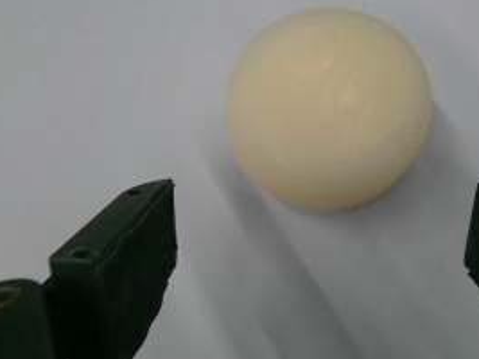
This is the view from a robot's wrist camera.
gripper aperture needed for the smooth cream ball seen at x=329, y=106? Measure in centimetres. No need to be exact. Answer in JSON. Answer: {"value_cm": 6}
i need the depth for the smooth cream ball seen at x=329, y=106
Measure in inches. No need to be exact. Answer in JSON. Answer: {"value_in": 5}
